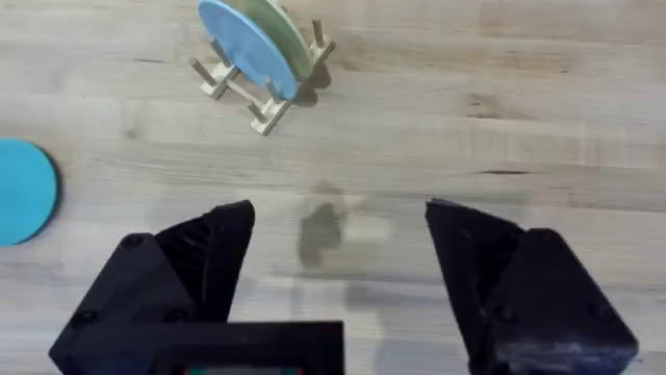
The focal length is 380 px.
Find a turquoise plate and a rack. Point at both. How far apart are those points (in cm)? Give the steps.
Turquoise plate: pixel (22, 192), depth ≈ 40.7 cm
Rack: pixel (273, 110), depth ≈ 40.1 cm
Offset in the image plane ≈ 28.3 cm
Depth offset = 40.7 − 40.1 = 0.6 cm
Total distance = √(offset in the image plane² + depth offset²) = √(28.3² + 0.6²) = 28.3 cm
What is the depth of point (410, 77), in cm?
41.8
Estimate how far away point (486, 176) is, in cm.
40.7
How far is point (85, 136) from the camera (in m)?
0.417
